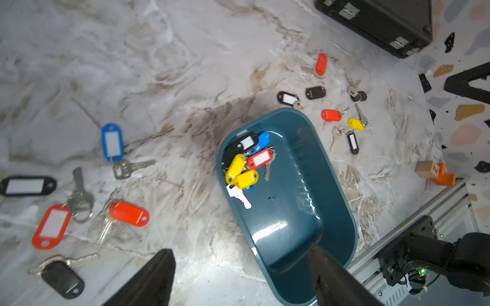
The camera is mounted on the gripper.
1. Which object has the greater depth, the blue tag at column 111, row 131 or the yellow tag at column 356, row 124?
yellow tag
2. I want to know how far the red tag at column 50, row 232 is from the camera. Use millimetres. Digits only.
186
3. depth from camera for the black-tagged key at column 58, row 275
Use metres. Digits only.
0.197
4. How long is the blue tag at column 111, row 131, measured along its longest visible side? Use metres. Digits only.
0.048
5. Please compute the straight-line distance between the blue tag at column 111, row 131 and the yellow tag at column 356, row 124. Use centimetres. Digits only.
45.3
